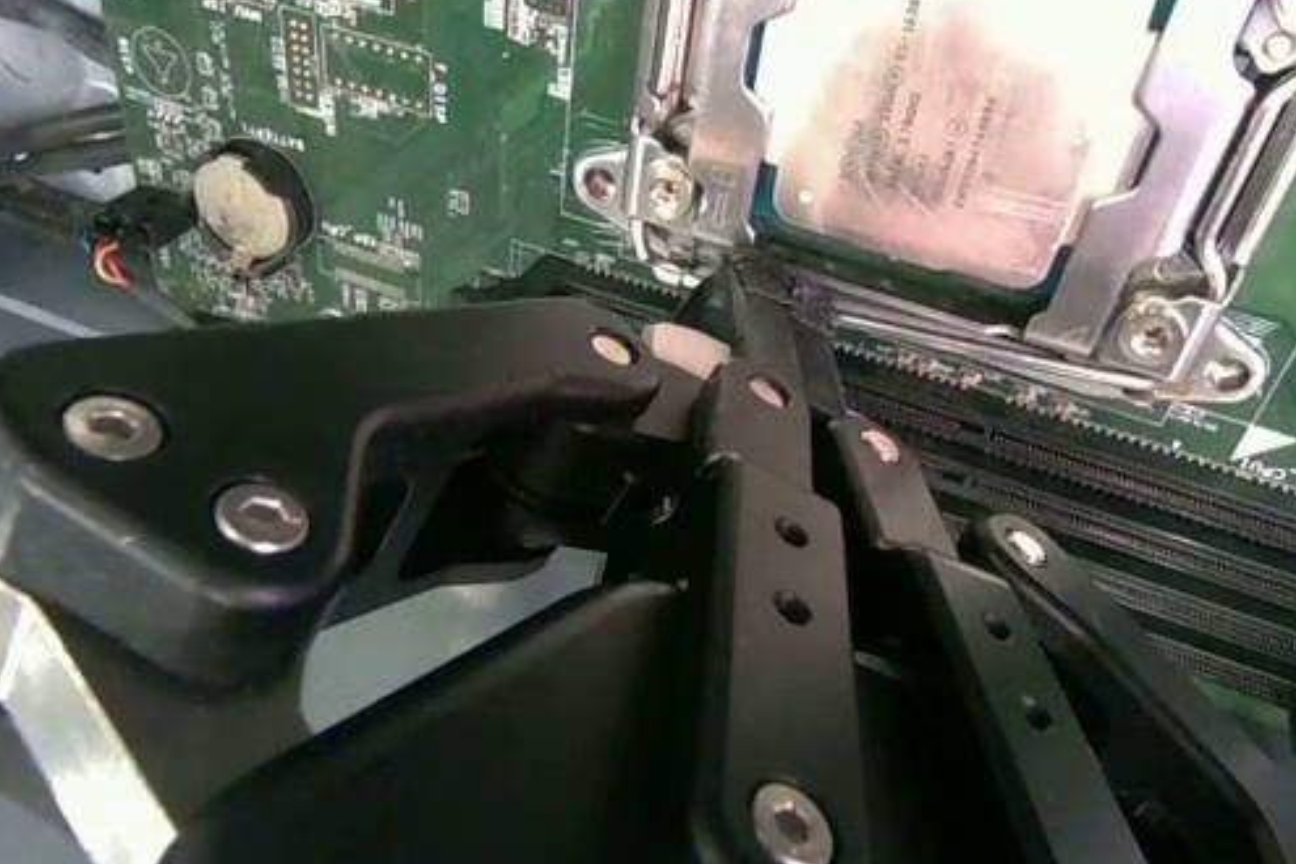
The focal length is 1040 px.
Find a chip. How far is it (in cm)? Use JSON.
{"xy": [949, 69], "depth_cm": 12.6}
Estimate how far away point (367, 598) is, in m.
0.09
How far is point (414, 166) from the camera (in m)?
0.17
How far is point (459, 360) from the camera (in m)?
0.10
